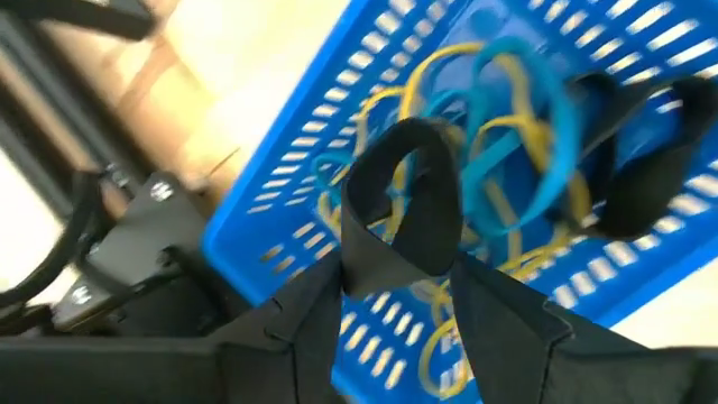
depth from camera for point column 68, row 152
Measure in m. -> Maybe 0.23 m.
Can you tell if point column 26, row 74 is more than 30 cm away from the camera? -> no
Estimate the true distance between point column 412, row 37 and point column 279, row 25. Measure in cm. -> It comes to 7 cm.
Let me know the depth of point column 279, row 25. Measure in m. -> 0.17 m or so.
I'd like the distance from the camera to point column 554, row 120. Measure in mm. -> Close to 109 mm.
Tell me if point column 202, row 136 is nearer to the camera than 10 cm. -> no
